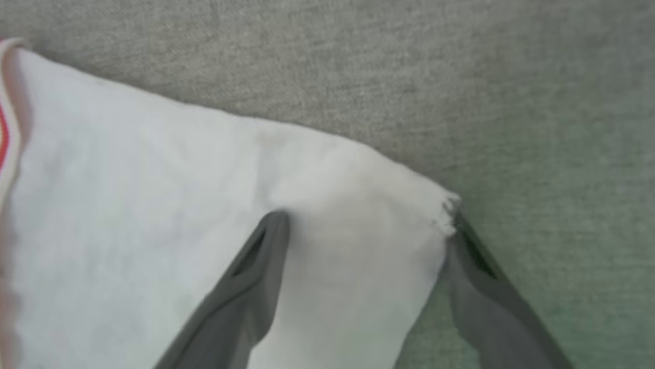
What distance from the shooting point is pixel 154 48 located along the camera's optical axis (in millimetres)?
107

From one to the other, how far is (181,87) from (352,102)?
0.045 meters

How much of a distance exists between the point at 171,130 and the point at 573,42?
96 mm

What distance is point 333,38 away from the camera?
94 mm

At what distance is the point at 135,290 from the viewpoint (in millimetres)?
113

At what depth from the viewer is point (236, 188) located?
101 millimetres

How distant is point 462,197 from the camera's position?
8.9cm

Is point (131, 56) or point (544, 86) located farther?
point (131, 56)

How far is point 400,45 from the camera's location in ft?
0.295

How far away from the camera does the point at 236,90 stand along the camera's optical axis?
0.101 metres

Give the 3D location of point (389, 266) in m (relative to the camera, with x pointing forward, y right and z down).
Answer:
(0.096, 0.015, 0.020)

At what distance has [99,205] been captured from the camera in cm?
11.2

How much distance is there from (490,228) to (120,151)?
0.097m

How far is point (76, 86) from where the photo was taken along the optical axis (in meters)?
0.109

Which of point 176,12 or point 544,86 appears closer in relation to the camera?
point 544,86

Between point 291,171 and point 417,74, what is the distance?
3.7cm

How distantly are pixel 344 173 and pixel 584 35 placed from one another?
2.36 inches

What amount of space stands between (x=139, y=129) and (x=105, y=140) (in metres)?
0.011

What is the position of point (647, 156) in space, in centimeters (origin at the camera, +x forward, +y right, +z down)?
(7.9, 6.8, -0.6)

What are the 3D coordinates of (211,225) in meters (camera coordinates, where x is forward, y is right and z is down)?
(0.105, -0.030, 0.011)
